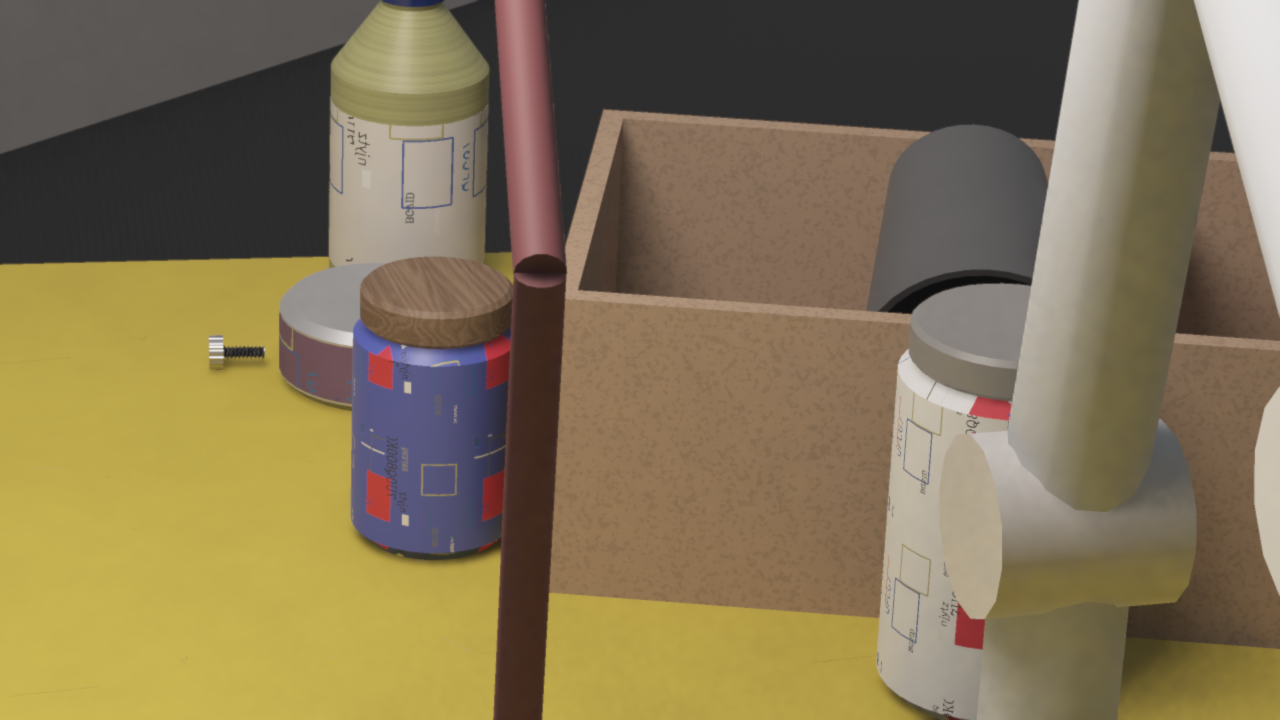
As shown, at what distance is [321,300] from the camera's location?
5.465 feet

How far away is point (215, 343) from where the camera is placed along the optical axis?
5.498ft

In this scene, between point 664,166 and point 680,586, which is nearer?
point 680,586

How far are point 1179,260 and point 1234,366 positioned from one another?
10.36 inches

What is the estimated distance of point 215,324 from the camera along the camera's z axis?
5.663 ft

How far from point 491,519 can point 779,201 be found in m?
0.205

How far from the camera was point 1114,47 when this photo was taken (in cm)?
114.9

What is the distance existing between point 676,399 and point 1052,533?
0.884ft

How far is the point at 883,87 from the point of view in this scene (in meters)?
4.774

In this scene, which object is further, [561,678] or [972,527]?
[561,678]

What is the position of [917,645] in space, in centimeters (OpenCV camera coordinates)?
(9.8, 10.1, 141.9)

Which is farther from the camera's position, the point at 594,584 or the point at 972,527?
the point at 594,584

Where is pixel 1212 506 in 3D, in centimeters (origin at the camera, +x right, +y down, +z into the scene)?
(20.9, 5.4, 147.1)

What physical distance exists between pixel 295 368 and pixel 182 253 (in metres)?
2.584

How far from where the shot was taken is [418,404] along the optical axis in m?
1.497

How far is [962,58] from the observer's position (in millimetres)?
4880

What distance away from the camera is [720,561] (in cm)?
149.7
